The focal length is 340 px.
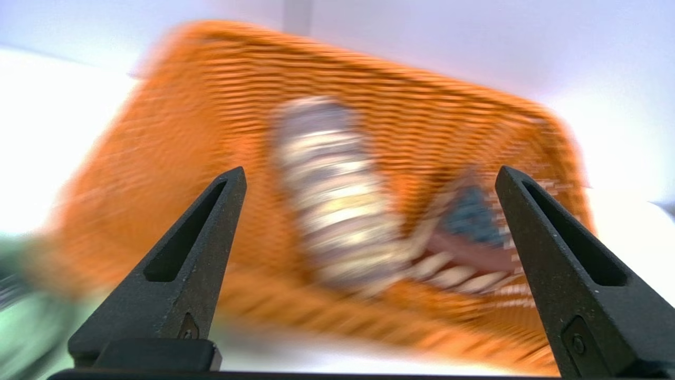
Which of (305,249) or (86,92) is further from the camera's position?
(86,92)

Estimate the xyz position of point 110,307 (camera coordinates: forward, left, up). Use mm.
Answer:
(68, 46, -23)

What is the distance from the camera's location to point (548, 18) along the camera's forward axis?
0.742 ft

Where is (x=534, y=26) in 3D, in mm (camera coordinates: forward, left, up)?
(232, -134, 113)

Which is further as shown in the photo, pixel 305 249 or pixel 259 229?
pixel 259 229

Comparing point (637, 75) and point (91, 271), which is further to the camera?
point (637, 75)

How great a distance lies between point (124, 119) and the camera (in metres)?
0.19

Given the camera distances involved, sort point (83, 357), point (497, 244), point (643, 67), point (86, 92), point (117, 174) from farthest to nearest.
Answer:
point (86, 92)
point (643, 67)
point (497, 244)
point (117, 174)
point (83, 357)

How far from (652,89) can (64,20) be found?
482 millimetres

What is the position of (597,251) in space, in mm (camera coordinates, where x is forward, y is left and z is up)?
(83, -63, -14)

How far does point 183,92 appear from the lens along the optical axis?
0.23m

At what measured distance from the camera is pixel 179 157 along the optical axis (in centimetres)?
23.2

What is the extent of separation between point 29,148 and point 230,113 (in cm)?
16.4

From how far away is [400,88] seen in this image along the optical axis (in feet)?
0.86

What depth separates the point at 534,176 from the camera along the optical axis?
10.43 inches

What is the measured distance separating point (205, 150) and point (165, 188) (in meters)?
0.05

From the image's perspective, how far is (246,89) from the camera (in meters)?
0.27

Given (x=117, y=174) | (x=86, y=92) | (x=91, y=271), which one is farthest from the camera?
(x=86, y=92)

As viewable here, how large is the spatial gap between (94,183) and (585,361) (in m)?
0.20

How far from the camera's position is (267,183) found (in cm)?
28.0

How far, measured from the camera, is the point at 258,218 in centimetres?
26.2

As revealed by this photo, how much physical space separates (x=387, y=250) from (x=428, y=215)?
5.4cm

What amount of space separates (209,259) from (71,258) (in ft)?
0.36
